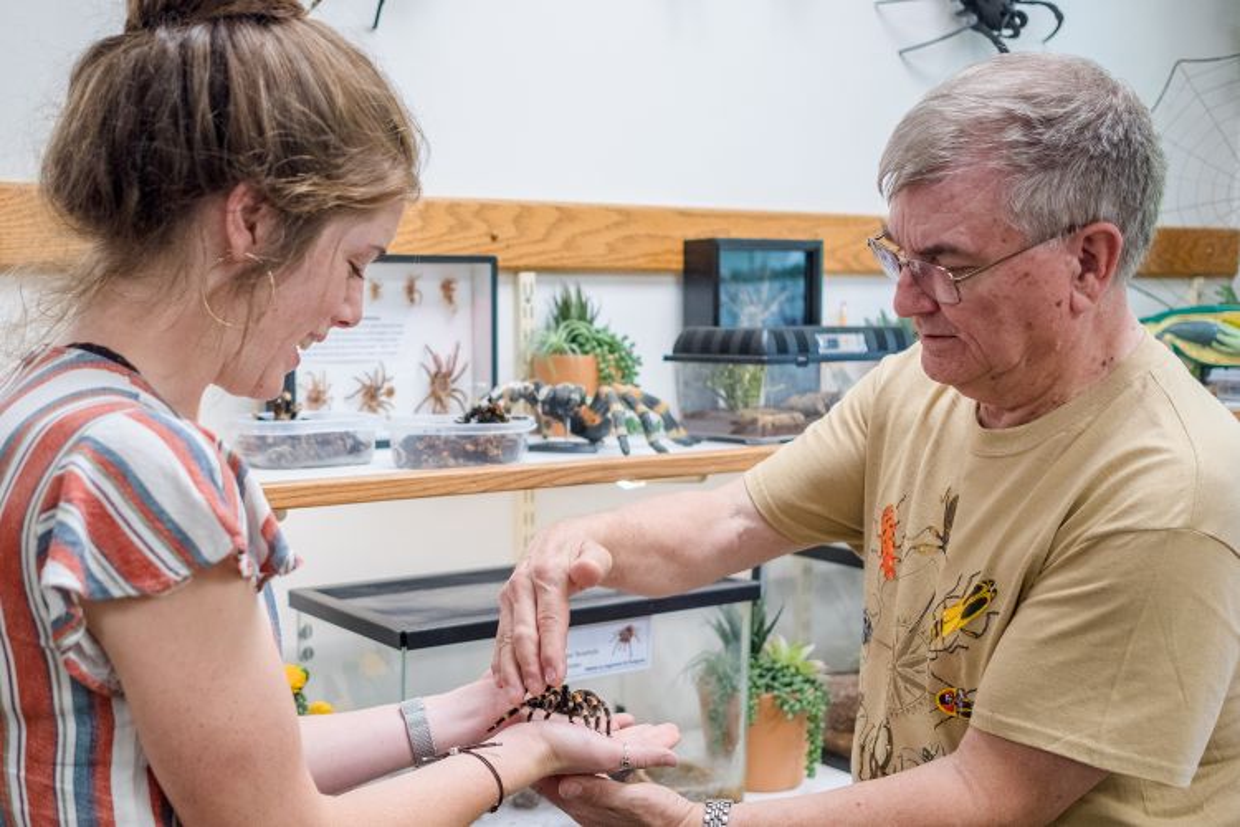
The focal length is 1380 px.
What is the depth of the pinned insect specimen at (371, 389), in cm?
214.6
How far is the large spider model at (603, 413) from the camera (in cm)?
207.0
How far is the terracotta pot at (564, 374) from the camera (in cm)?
227.0
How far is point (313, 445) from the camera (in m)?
1.83
